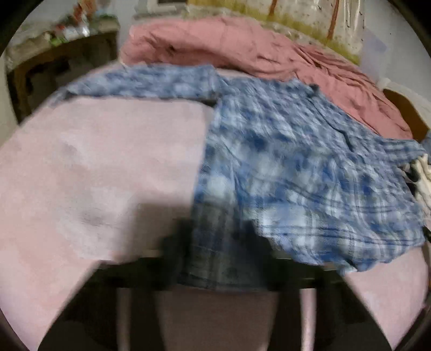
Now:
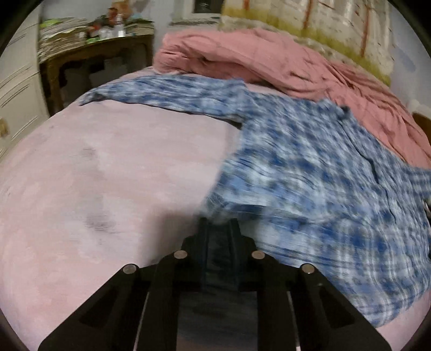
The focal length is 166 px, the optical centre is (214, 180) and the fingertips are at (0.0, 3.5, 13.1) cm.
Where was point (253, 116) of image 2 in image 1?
[227, 94]
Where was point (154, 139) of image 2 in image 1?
[132, 128]
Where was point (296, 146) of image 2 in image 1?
[271, 121]
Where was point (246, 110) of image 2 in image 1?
[220, 89]
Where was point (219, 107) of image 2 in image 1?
[192, 90]
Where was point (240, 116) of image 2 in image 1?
[215, 95]
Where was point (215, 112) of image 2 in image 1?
[189, 95]
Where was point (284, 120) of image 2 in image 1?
[256, 99]
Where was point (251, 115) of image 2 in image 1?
[225, 94]
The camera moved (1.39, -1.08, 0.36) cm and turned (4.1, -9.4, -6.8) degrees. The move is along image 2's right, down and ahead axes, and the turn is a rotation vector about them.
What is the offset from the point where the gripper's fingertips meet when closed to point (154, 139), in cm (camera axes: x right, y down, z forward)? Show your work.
Match in image 1: (132, 128)
Lens distortion: too large to triangulate
Depth by eye ≈ 20.6 cm
Right of the camera ≈ -7.9 cm
Down from the camera ≈ -5.4 cm
From the fingertips = (right, down, depth) - fingertips = (-7.9, -5.4, 20.6) - (0.0, 3.5, 13.1) = (-7.9, -8.9, 7.5) cm
Between the fingers? no
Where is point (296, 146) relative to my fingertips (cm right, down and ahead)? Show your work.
Match in image 1: (271, 121)
Lens distortion: too large to triangulate
Depth by eye ≈ 22.2 cm
Right of the camera ≈ 12.3 cm
Down from the camera ≈ -5.1 cm
From the fingertips = (right, down, depth) - fingertips = (12.3, -5.1, 22.2) - (0.0, 3.5, 13.1) = (12.3, -8.6, 9.1) cm
Between the fingers? no
